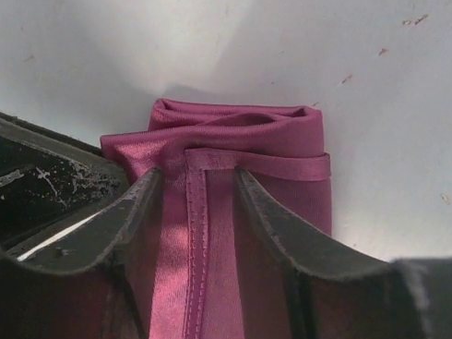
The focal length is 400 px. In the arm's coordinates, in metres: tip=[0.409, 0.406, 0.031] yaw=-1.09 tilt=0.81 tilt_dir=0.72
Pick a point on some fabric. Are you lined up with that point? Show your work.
Fabric: pixel (204, 139)
Where the gripper would land if it went straight down: (197, 175)
Error right in the image ≈ 0.003 m
Error up in the image ≈ 0.014 m
Image right, in the arm's axes = (cos(yaw), sin(yaw)) = (cos(-1.09), sin(-1.09)) = (0.462, -0.887)
Image up, in the arm's axes = (-sin(yaw), cos(yaw)) = (0.887, 0.462)
Move = error right × image right + error up × image up = 0.003 × (0.462, -0.887) + 0.014 × (0.887, 0.462) = (0.014, 0.004) m
New position = tip + move = (0.409, 0.406) + (0.014, 0.004) = (0.423, 0.410) m
Distance to move = √(0.014² + 0.004²) = 0.015 m
Lined up (within 0.02 m)? 0.015 < 0.02, so yes
